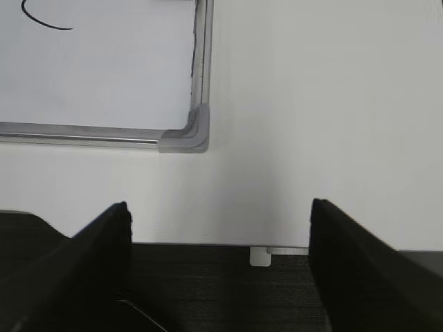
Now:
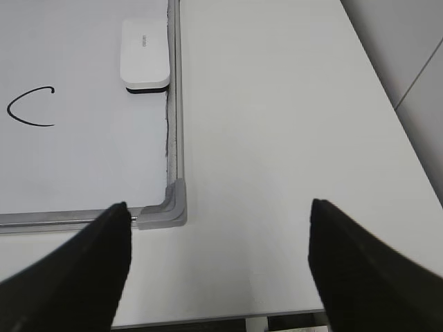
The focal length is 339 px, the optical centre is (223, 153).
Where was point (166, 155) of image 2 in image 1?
[191, 76]
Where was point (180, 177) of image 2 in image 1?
[205, 102]
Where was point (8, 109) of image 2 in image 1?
[22, 6]
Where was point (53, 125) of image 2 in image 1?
[71, 29]
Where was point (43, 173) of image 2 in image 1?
[62, 82]
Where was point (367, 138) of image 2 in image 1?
[417, 76]
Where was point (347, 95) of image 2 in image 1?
[402, 22]
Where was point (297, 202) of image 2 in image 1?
[326, 140]
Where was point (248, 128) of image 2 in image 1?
[283, 53]
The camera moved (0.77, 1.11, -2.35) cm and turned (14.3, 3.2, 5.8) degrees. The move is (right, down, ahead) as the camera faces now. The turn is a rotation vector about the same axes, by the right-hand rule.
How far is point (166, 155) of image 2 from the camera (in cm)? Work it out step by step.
Same point in image 1: (191, 76)
Lens distortion: small
With the camera's turn undone = (191, 76) rotated by (-14.3, -3.2, -5.8) degrees = (169, 166)
Parallax in y = 166 - 155 = 11 px
Pixels from centre = 166 - 153 = 13 px
Depth = (focal length * move down - pixels from centre * move ahead) / parallax = (339 * 1.11 - 13 * (-2.35)) / 11 = (376.29 - (-30.55)) / 11 = 406.84 / 11 = 37.0 cm
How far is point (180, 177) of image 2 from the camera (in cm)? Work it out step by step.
Same point in image 1: (205, 102)
Lens distortion: small
With the camera's turn undone = (205, 102) rotated by (-14.3, -3.2, -5.8) degrees = (185, 190)
Parallax in y = 190 - 177 = 13 px
Pixels from centre = 190 - 153 = 37 px
Depth = (focal length * move down - pixels from centre * move ahead) / parallax = (339 * 1.11 - 37 * (-2.35)) / 13 = (376.29 - (-86.95)) / 13 = 463.24 / 13 = 35.6 cm
